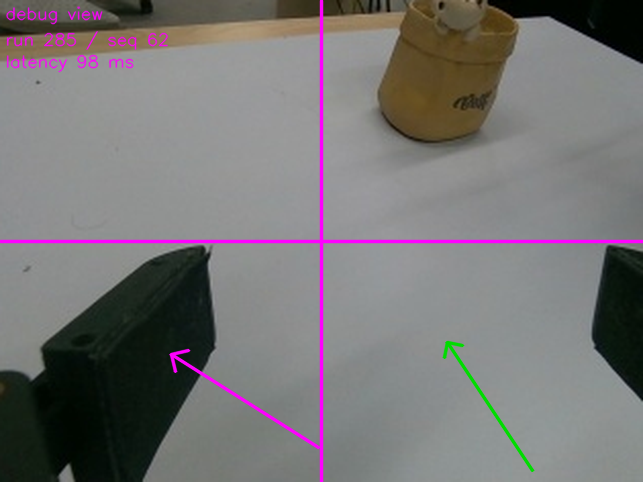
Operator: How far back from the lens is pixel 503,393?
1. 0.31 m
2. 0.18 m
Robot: 2
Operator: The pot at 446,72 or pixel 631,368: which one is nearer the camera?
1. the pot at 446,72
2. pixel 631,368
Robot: 2
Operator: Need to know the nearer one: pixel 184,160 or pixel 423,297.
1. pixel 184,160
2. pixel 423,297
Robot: 2
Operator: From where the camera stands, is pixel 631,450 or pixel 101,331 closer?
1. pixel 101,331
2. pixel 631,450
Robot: 1
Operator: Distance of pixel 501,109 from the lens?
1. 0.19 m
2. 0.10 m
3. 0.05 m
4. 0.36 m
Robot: 4
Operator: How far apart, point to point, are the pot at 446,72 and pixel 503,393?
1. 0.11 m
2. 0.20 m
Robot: 2
